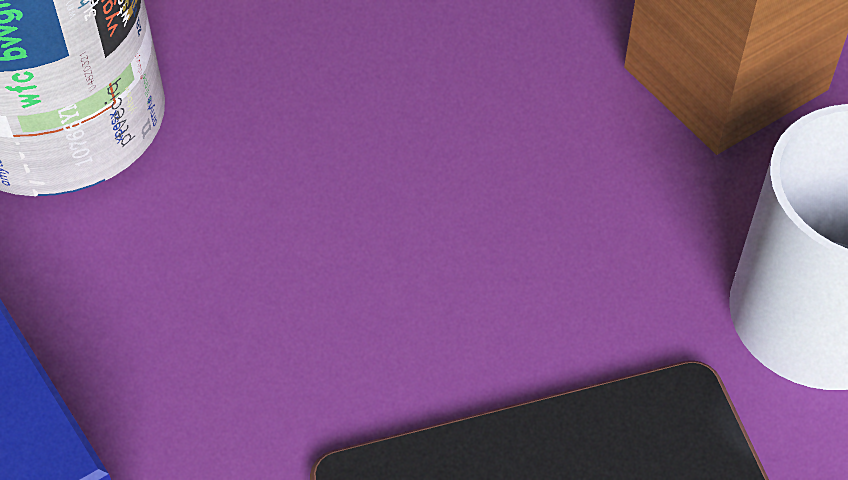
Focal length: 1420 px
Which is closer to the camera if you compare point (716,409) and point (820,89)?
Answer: Point (716,409).
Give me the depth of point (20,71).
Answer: ~488 millimetres.
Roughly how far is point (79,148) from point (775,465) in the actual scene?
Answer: ~276 millimetres.
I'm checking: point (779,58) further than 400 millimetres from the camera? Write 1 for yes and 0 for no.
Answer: 1
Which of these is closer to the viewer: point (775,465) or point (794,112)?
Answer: Point (775,465).
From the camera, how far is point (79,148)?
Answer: ~527 millimetres.
